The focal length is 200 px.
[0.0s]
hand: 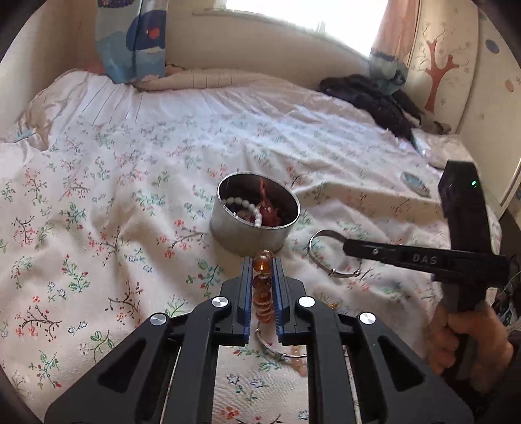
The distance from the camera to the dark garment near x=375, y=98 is 813 mm.
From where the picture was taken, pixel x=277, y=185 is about 263 mm away.
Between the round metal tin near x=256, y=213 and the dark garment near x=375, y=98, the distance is 1042 mm.
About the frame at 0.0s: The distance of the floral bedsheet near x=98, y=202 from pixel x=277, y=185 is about 263 mm.
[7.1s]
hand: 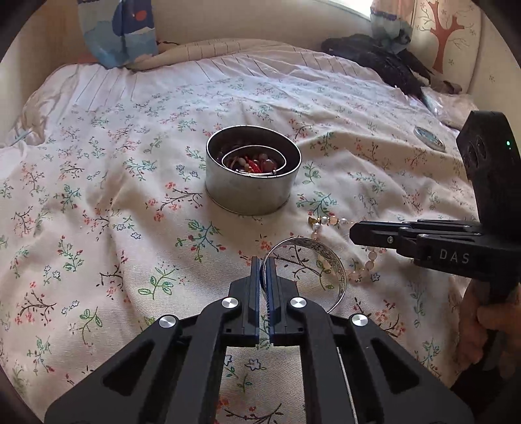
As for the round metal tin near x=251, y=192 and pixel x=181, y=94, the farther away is pixel x=181, y=94.
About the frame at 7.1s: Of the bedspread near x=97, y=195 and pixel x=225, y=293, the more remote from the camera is the bedspread near x=97, y=195.
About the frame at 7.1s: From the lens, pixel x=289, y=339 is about 65 mm away.
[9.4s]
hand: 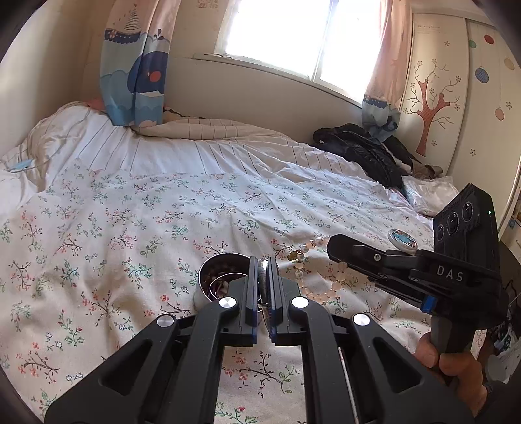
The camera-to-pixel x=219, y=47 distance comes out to 832 mm.
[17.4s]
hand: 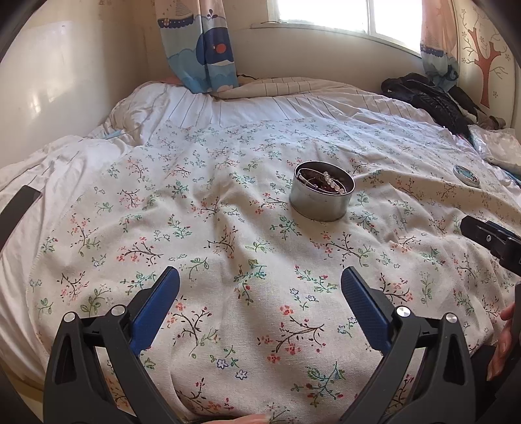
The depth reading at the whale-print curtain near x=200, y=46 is 680 mm.
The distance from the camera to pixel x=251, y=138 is 500 mm.
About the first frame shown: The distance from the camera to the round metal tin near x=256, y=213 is 243 mm.
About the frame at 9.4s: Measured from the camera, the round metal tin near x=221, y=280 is 250 mm away.
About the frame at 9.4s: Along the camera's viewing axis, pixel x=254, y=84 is 958 mm out.
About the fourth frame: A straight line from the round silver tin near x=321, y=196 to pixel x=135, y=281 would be 254 mm long.
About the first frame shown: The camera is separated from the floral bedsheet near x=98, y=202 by 224 mm.
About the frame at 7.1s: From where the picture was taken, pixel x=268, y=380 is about 90 mm away.
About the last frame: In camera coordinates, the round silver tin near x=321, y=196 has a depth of 265 mm.
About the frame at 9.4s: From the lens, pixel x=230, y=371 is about 163 mm away.
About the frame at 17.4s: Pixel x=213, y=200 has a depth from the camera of 338 mm.
